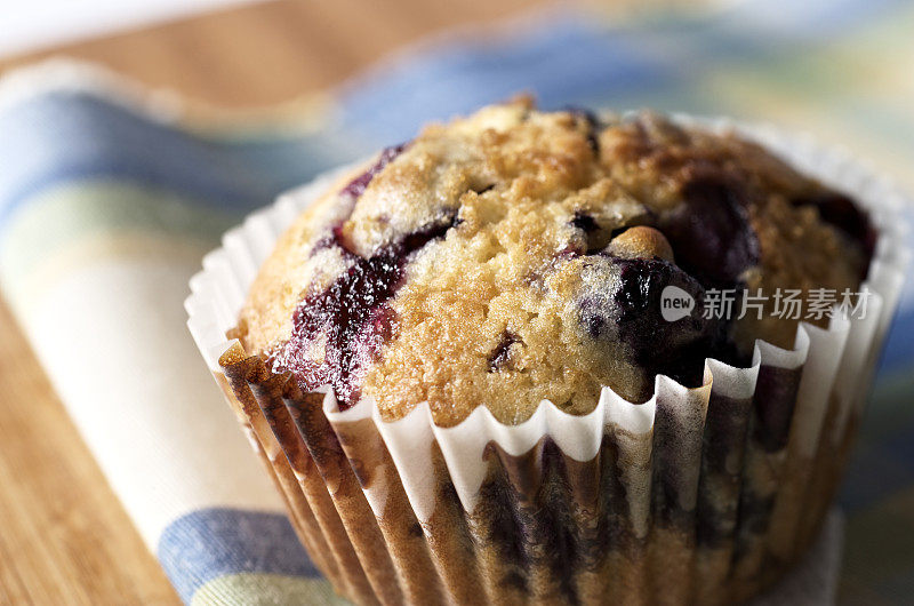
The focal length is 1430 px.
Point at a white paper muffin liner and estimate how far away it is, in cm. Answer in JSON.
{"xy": [558, 464], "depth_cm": 13.9}
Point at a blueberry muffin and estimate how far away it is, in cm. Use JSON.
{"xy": [560, 327], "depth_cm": 14.0}
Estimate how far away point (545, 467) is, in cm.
13.9
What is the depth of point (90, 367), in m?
0.183
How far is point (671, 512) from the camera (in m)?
0.147
